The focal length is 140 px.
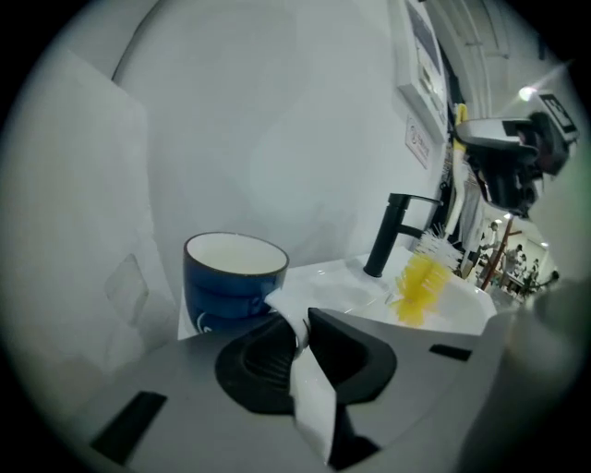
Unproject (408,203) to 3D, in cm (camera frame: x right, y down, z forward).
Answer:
(22.0, -6.8, 23.0)

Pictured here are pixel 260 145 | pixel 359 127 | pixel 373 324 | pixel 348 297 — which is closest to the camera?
pixel 373 324

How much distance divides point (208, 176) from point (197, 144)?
48mm

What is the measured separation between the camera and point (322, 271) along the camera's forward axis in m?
0.256

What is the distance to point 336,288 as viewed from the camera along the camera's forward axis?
22.6cm

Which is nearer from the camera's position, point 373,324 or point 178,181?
point 373,324

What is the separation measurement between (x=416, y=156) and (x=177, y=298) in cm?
80.4

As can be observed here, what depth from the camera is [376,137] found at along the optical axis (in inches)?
10.80

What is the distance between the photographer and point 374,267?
281 mm

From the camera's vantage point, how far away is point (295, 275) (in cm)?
22.6

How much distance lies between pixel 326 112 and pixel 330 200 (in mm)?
173

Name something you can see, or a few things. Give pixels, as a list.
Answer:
- blue ceramic cup (230,278)

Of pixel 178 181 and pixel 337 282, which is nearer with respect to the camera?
pixel 178 181

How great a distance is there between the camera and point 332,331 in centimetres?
7.2

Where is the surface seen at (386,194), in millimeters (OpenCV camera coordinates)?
(263, -129, 365)

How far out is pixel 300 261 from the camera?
30.1cm

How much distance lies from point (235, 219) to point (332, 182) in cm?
19.8

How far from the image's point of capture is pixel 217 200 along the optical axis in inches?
7.22
